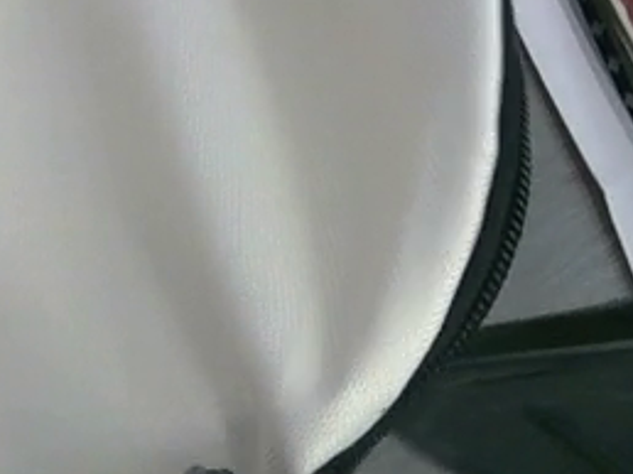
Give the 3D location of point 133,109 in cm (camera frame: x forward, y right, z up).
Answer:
(21.6, -4.0, 2.7)

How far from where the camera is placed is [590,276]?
443 millimetres

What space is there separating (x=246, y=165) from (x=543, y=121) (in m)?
0.279

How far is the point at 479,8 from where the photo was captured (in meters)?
0.185

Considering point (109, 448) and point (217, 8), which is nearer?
point (109, 448)

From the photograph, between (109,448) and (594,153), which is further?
(594,153)

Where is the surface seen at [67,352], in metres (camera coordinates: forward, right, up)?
(0.210, -0.055, -0.025)

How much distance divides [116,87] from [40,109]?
0.084ft

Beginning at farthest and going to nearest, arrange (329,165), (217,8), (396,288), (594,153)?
(594,153) → (217,8) → (329,165) → (396,288)

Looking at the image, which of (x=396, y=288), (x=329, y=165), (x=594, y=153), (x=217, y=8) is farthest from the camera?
(x=594, y=153)

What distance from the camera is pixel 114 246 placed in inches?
8.33

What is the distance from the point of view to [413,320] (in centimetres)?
16.4

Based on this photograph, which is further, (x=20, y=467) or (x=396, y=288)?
(x=20, y=467)

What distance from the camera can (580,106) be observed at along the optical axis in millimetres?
452

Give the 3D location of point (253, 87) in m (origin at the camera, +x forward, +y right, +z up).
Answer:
(0.207, -0.013, 0.031)

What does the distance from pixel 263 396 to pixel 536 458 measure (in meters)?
0.073

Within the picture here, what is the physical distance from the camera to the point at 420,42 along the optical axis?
0.188 m

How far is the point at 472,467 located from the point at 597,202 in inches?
10.54

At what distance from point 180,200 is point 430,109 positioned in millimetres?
54

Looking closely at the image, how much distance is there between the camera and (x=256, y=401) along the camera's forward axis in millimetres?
167

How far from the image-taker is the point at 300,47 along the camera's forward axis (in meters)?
0.206

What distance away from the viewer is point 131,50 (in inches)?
8.65
